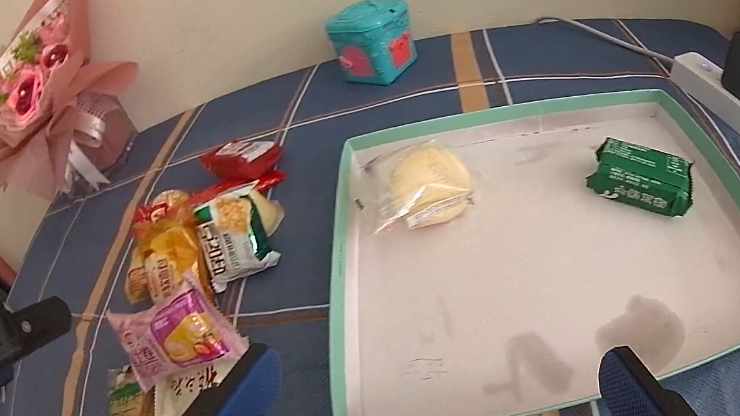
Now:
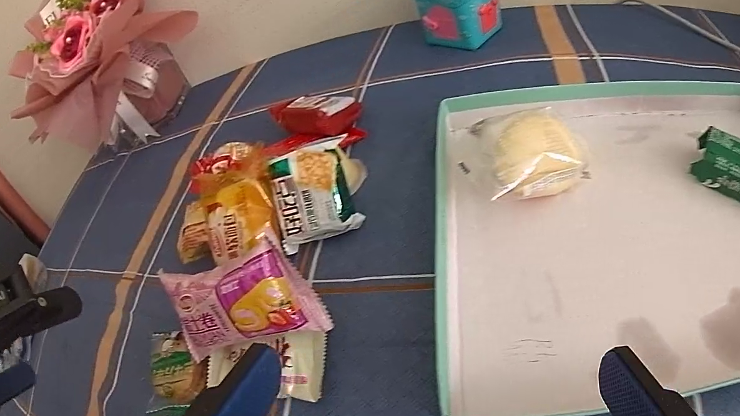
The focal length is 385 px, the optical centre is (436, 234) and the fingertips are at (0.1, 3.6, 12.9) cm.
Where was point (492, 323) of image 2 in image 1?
[388, 346]
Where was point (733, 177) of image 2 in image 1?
[630, 185]
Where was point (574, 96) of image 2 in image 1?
[473, 123]
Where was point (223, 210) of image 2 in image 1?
[156, 256]
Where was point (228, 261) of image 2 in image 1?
[162, 300]
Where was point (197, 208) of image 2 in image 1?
[137, 253]
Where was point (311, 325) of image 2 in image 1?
[232, 354]
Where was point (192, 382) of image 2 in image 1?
[141, 410]
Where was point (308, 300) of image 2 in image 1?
[228, 332]
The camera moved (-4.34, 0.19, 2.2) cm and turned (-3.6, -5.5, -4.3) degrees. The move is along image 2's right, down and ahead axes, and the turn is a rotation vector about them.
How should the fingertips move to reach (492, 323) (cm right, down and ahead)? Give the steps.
Match in image 1: (388, 346)
Lens distortion: small
Corrected for the turn = (388, 346) rotated by (3.6, 5.5, 4.3) degrees = (418, 317)
Disparity in x = 418 - 492 = -74 px
Pixels from centre = 418 - 436 = -18 px
Depth = (focal length * move right - pixels from centre * move ahead) / disparity = (385 * (-4.34) - (-18) * 2.2) / (-74) = (-1670.9 - (-39.6)) / (-74) = -1631.3 / (-74) = 22.0 cm
Right of the camera ~ 3.3 cm
Down from the camera ~ 5.3 cm
Offset = (right, down, depth) - fingertips = (3.3, 5.3, 22.0) - (0.1, 3.6, 12.9) = (3.2, 1.7, 9.1) cm
Between the fingers? no
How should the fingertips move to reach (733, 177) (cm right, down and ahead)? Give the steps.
Match in image 1: (630, 185)
Lens distortion: too large to triangulate
Depth ~ 20.3 cm
Right of the camera ~ 20.3 cm
Down from the camera ~ -3.9 cm
Offset = (right, down, depth) - fingertips = (20.3, -3.9, 20.3) - (0.1, 3.6, 12.9) = (20.2, -7.5, 7.4) cm
Between the fingers? no
